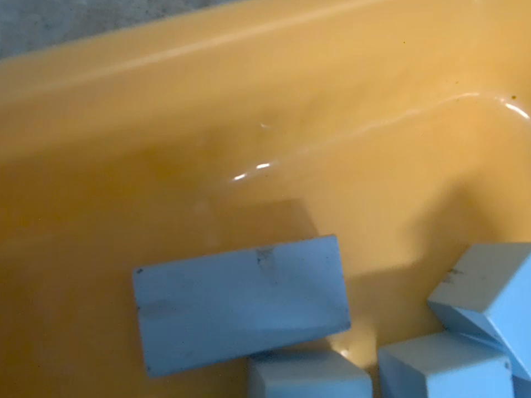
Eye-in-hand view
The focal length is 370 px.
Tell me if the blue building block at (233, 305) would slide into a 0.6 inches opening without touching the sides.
No.
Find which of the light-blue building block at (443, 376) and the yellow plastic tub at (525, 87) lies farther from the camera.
yellow plastic tub
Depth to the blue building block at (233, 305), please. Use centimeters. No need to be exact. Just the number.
11
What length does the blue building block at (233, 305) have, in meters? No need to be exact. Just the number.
0.06
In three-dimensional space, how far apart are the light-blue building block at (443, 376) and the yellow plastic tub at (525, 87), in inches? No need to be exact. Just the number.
5
